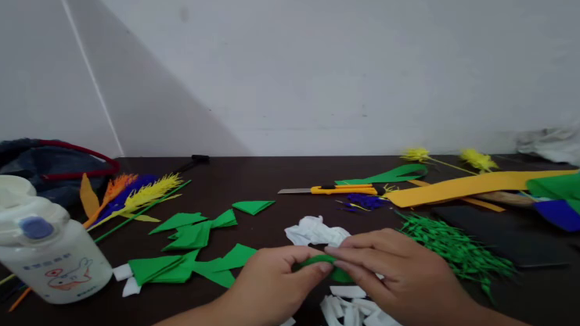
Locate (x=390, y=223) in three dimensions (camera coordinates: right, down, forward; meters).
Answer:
(0.165, 0.136, 0.420)

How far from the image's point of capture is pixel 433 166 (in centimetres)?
71.5

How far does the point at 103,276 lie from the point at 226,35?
2.474 ft

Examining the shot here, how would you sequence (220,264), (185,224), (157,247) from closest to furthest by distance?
(220,264), (157,247), (185,224)

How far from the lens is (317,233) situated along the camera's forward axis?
363 mm

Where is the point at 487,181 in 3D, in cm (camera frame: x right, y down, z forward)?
(39.7, 5.6, 56.1)

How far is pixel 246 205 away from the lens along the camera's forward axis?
45.7 centimetres

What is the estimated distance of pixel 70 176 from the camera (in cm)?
44.2

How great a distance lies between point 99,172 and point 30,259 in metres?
0.375

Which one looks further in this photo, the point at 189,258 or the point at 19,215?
the point at 189,258

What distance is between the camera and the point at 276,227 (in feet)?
1.296

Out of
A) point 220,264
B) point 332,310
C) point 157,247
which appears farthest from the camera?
point 157,247

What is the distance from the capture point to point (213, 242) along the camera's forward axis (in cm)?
34.5

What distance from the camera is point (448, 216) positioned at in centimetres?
45.3

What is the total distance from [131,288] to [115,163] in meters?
0.446

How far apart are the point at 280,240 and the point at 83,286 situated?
0.257m

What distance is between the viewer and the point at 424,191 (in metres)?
0.541

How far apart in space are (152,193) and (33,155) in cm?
25.2

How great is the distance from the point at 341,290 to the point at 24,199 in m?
0.353

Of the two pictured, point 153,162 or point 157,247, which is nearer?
point 157,247

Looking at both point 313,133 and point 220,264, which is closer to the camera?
point 220,264

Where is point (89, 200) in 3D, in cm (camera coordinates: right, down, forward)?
(-39.0, 9.5, 41.9)

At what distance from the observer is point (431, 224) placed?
1.360ft
